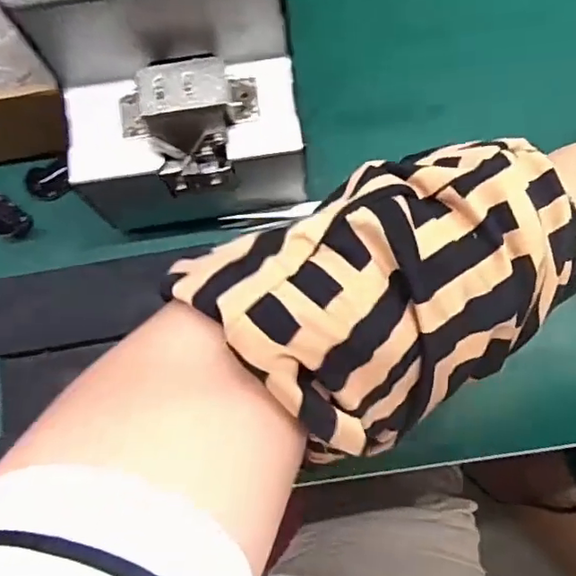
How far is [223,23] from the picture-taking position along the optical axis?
30.1cm

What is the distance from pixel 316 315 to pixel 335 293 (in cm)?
1.0

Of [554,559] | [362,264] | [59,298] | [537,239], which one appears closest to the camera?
[362,264]

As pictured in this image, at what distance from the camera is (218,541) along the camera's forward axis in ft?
0.46

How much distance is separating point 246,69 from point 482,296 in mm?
185

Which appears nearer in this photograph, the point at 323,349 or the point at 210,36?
the point at 323,349

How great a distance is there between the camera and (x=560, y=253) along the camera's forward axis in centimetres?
22.1

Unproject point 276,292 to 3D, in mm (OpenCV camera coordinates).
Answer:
(-3, 1, 161)

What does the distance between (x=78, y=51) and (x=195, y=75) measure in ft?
0.22

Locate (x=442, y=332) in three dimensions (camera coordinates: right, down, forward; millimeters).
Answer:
(53, 15, 191)

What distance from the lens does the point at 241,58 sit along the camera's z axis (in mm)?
319

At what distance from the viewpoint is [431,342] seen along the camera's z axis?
0.19 meters

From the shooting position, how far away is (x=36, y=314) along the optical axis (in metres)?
0.36

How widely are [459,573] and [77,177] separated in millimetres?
491

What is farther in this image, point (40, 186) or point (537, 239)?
point (40, 186)

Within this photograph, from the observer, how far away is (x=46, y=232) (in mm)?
399

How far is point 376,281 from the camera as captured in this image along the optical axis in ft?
0.57

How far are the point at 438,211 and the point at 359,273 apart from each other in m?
0.06

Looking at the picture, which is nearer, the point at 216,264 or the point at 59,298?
the point at 216,264

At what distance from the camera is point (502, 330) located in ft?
0.68

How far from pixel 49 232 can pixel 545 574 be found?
1.00 metres

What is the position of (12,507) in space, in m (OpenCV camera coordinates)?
(-0.066, 0.053, 0.138)

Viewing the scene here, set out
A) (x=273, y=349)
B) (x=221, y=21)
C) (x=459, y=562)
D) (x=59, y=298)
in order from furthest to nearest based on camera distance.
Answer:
(x=459, y=562), (x=59, y=298), (x=221, y=21), (x=273, y=349)
